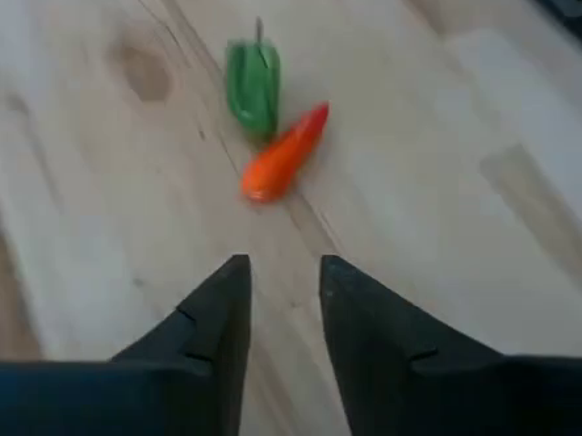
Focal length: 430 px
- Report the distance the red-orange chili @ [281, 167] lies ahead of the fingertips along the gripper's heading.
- 5.4 cm from the fingertips.
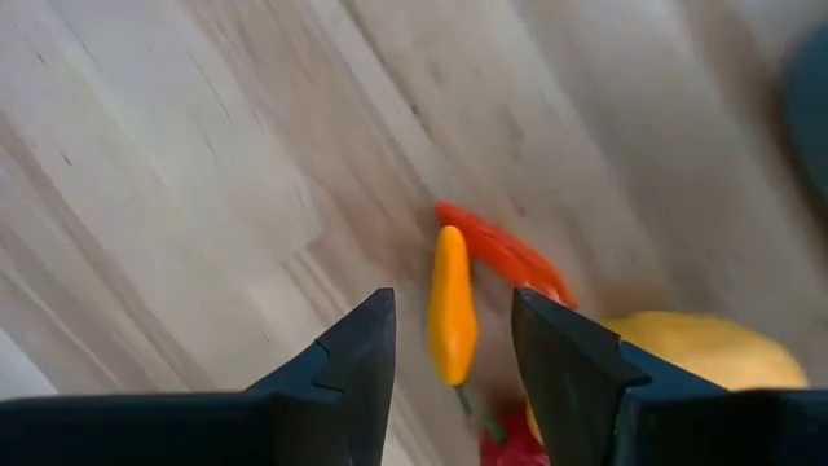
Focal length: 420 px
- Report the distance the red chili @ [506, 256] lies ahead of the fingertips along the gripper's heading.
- 3.1 cm from the fingertips.
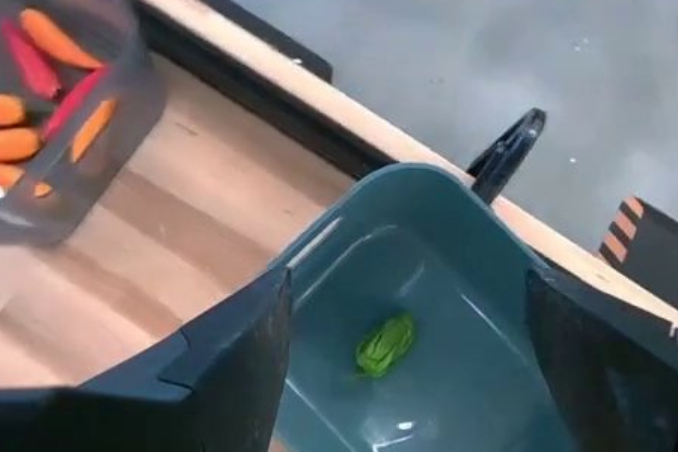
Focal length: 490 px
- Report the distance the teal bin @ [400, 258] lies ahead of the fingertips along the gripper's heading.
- 16.9 cm from the fingertips.
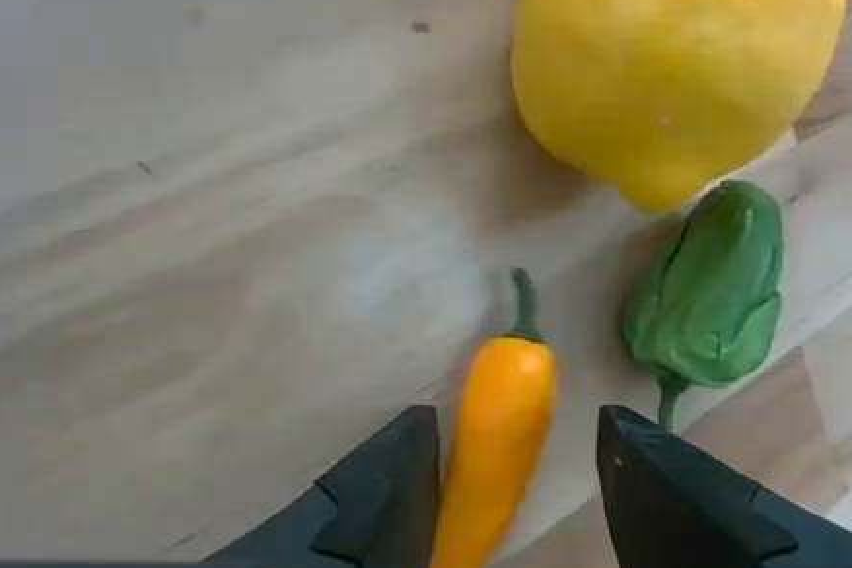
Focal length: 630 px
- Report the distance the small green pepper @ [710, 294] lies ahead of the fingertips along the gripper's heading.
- 1.4 cm from the fingertips.
